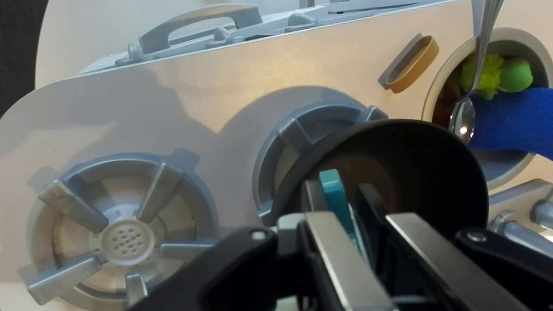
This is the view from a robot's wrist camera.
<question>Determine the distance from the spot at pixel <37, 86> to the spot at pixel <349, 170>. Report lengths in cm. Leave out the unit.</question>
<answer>57.0</answer>
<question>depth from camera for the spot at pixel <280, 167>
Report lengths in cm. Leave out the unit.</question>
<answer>32.4</answer>
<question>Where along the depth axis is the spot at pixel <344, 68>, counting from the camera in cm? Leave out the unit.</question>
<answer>33.0</answer>
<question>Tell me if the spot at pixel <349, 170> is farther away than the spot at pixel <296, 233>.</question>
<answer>yes</answer>
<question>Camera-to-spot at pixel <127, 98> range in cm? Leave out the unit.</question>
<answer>28.2</answer>
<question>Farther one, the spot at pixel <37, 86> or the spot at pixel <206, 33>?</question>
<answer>spot at pixel <37, 86></answer>
